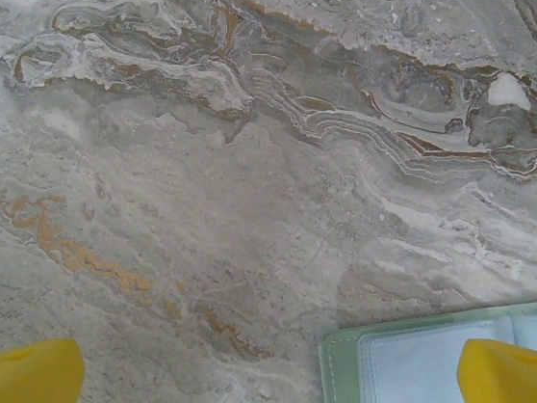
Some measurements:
Teleop question: on the wrist feed, do I drive up or down to aim at the card holder located at 404,382? Format: JSON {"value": "down"}
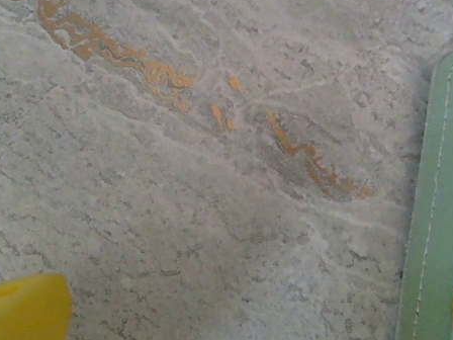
Teleop question: on the wrist feed, do I drive up or down to aim at the card holder located at 437,239? Format: JSON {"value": "up"}
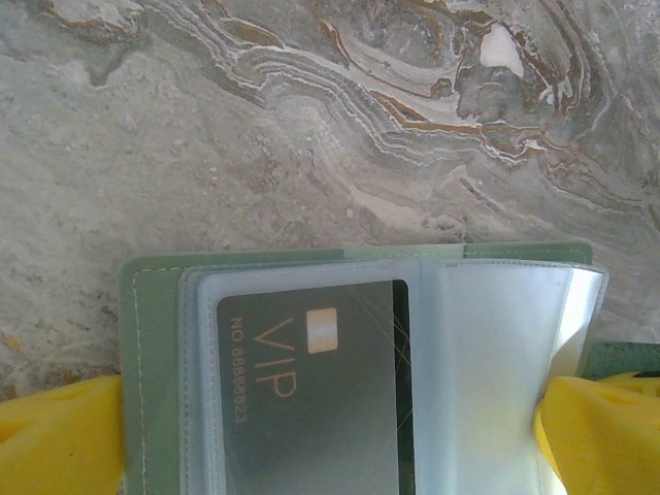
Teleop question: on the wrist feed, do I drive up or down to aim at the card holder located at 155,331? Format: JSON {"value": "up"}
